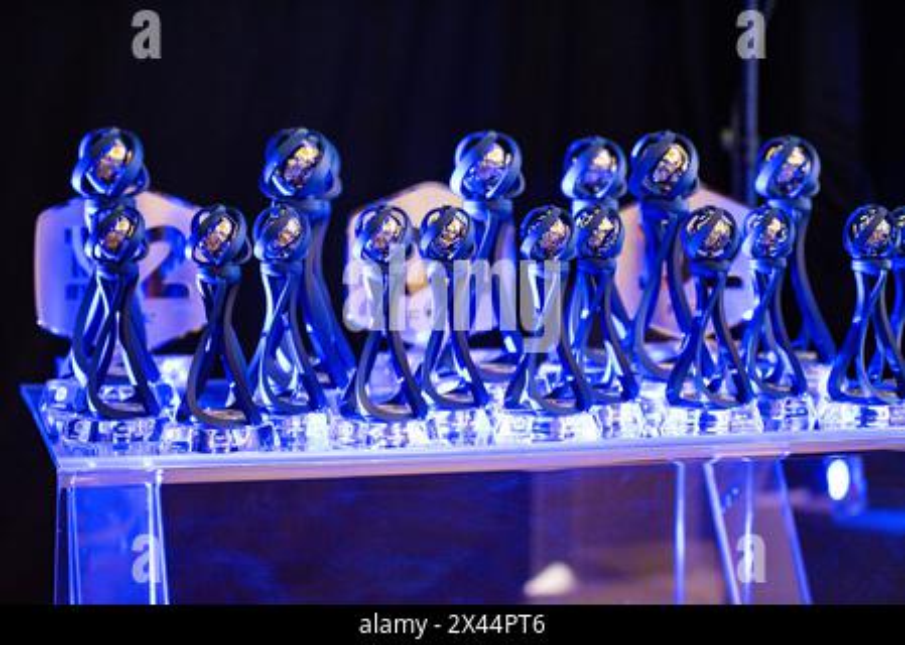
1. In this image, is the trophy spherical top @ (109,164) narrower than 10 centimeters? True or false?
True.
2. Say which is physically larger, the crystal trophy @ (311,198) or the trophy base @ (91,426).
crystal trophy
